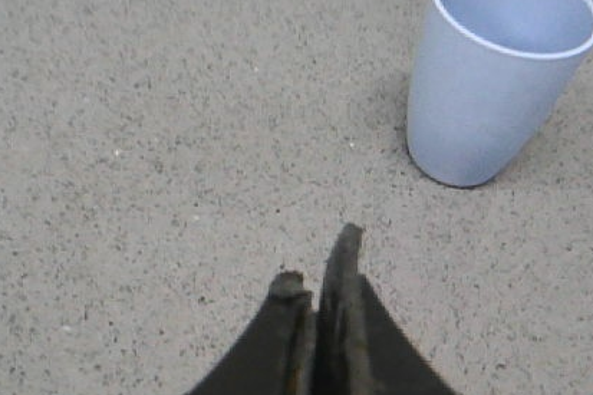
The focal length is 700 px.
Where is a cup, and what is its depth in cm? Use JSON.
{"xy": [510, 26], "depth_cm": 36.9}
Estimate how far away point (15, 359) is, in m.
0.290
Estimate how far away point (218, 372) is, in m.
0.087
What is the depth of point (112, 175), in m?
0.359
